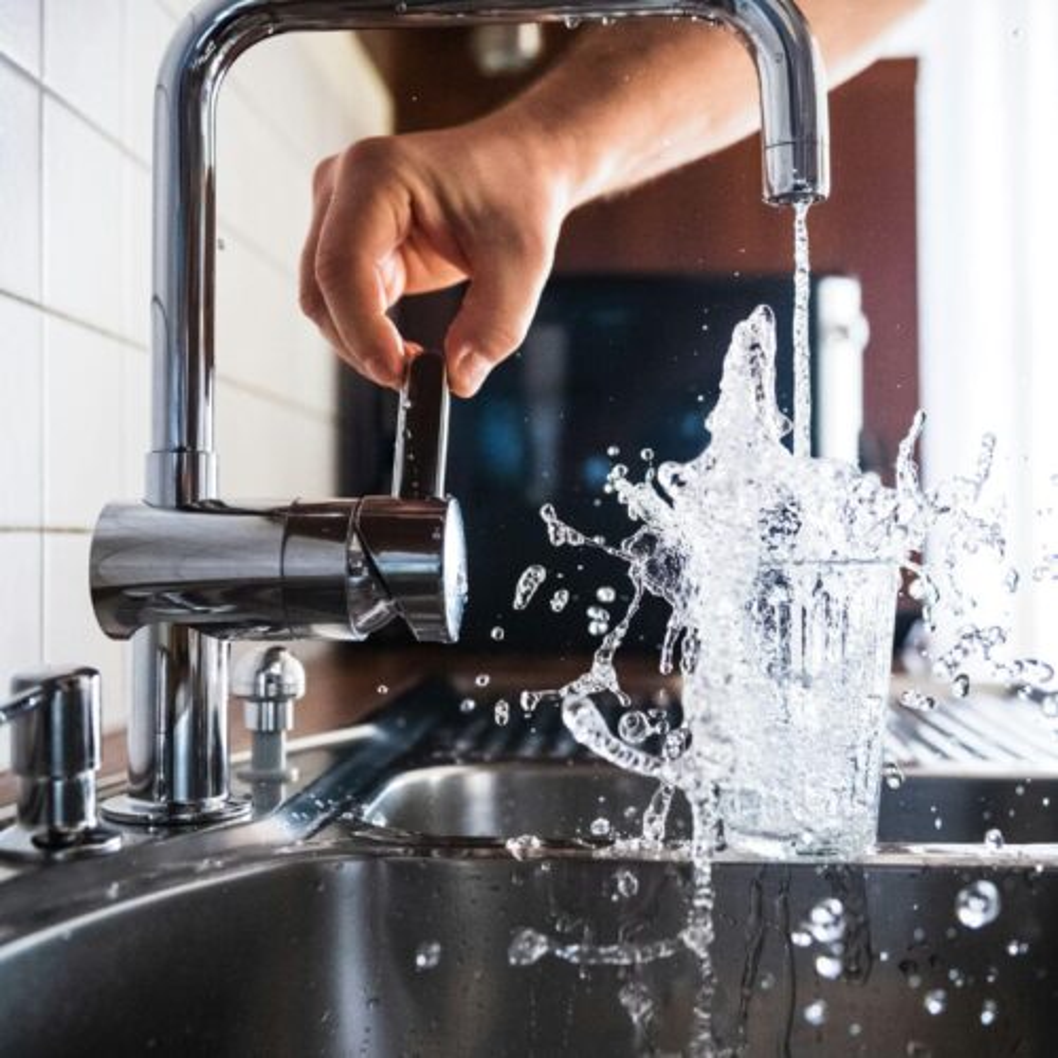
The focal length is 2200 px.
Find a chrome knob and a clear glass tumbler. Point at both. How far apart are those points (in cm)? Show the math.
Chrome knob: at (420, 513), depth ≈ 76.3 cm
Clear glass tumbler: at (800, 707), depth ≈ 81.4 cm
Gap across the image ≈ 15.6 cm
Depth gap = 81.4 - 76.3 = 5.1 cm
Total distance = sqrt(gap across the image^2 + depth gap^2) = sqrt(15.6^2 + 5.1^2) = 16.4 cm
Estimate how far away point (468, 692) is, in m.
1.164
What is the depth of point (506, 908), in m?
0.787
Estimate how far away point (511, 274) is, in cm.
95.4
